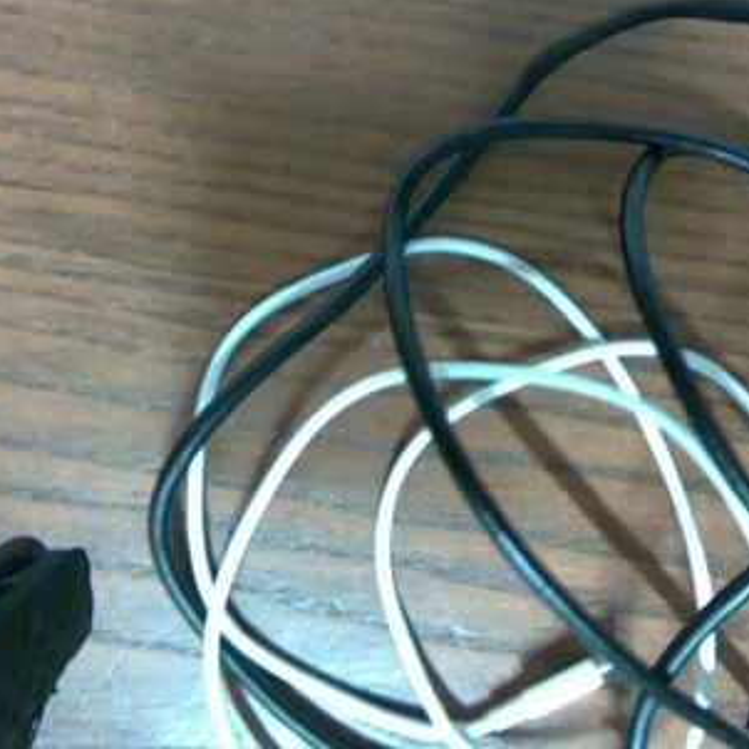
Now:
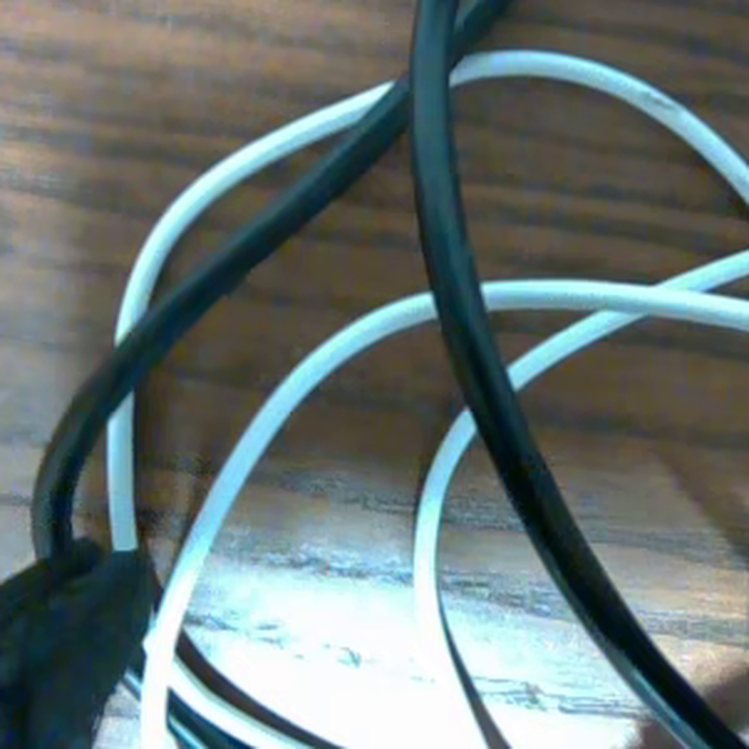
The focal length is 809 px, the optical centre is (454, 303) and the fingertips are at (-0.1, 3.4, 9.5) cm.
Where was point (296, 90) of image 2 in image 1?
[311, 258]
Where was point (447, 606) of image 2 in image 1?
[397, 576]
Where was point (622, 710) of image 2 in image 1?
[509, 648]
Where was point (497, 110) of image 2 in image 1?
[429, 270]
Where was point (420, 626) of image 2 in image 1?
[380, 589]
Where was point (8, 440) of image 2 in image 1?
[127, 467]
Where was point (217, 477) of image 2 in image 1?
[256, 491]
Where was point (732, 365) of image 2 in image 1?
[572, 422]
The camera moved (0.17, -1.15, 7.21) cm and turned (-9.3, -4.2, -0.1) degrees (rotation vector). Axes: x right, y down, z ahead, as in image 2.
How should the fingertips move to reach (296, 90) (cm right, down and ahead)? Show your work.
In image 1: (311, 258)
Lens distortion: small
Corrected for the turn = (311, 258) rotated by (9.3, 4.2, 0.1) degrees = (369, 125)
Disparity in x = 369 − 296 = 73 px
Pixels from centre = 369 − 454 = -85 px
Depth = (focal length × move right − pixels from centre × move ahead) ÷ disparity = (809 × 0.17 − (-85) × 7.21) ÷ 73 = (137.53 − (-612.85)) ÷ 73 = 750.38 ÷ 73 = 10.3 cm
Right of the camera = (x − centre x) × depth ÷ focal length = (296 − 454) × 10.3 ÷ 809 = -2.0 cm
Down from the camera = (y − centre y) × depth ÷ focal length = (90 − 303) × 10.3 ÷ 809 = -2.7 cm
Offset = (right, down, depth) − fingertips = (-2.0, -2.7, 10.3) − (-0.1, 3.4, 9.5) = (-1.9, -6.1, 0.8) cm
Between the fingers? no
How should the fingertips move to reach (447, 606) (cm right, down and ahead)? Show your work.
In image 1: (397, 576)
Lens distortion: small
Corrected for the turn = (397, 576) rotated by (9.3, 4.2, 0.1) degrees = (457, 436)
Disparity in y = 436 − 606 = -170 px
Pixels from centre = 436 − 303 = 133 px
Depth = (focal length × move down − pixels from centre × move ahead) ÷ disparity = (809 × (-1.15) − 133 × 7.21) ÷ (-170) = (-930.35 − 958.93) ÷ (-170) = -1889.28 ÷ (-170) = 11.1 cm
Right of the camera = (x − centre x) × depth ÷ focal length = (447 − 454) × 11.1 ÷ 809 = -0.1 cm
Down from the camera = (y − centre y) × depth ÷ focal length = (606 − 303) × 11.1 ÷ 809 = 4.2 cm
Offset = (right, down, depth) − fingertips = (-0.1, 4.2, 11.1) − (-0.1, 3.4, 9.5) = (0.0, 0.8, 1.6) cm
Between the fingers? maybe
